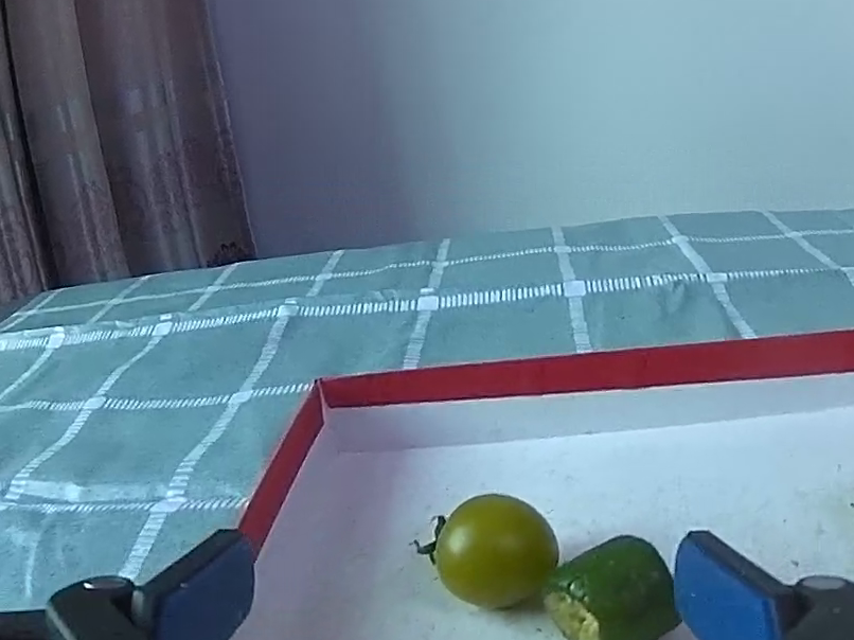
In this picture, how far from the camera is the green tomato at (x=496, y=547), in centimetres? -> 22.2
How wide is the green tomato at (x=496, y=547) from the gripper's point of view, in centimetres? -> 3.5
